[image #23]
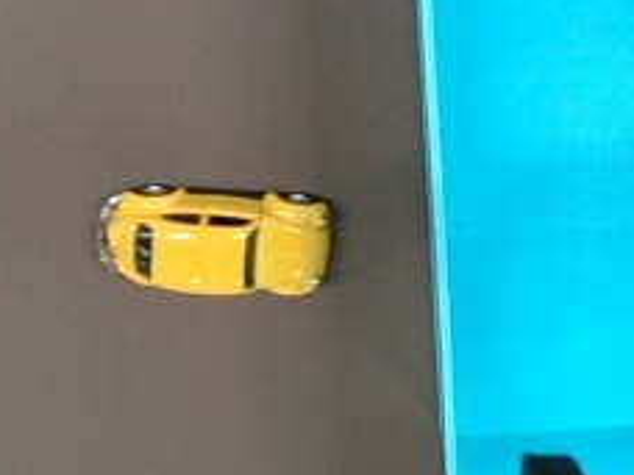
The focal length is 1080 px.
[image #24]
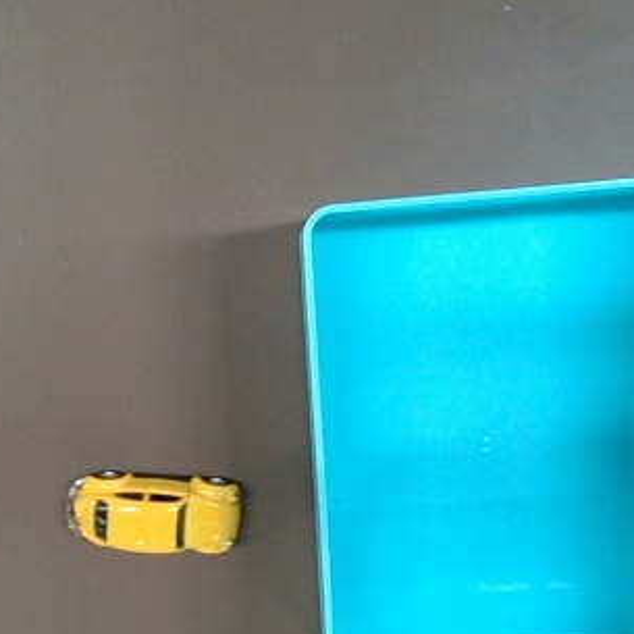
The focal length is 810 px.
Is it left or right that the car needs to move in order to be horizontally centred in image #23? Right.
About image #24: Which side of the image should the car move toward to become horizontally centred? Right.
